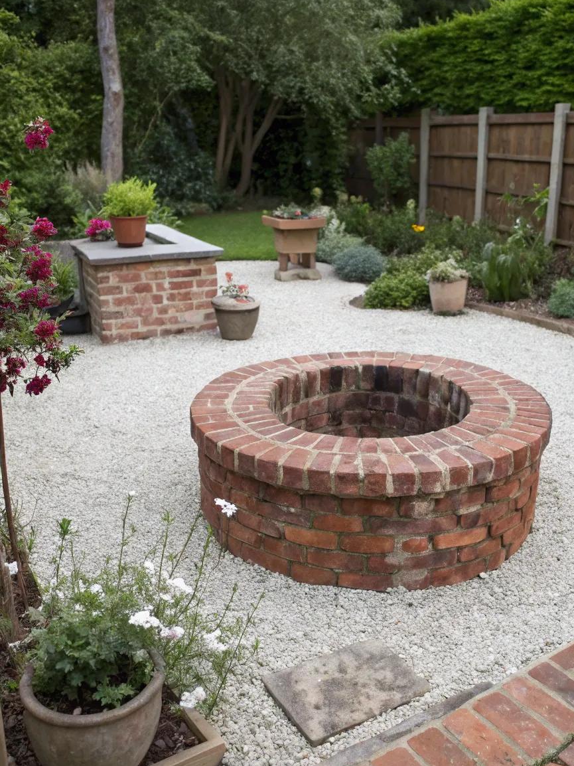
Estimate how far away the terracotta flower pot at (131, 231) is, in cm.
684.8
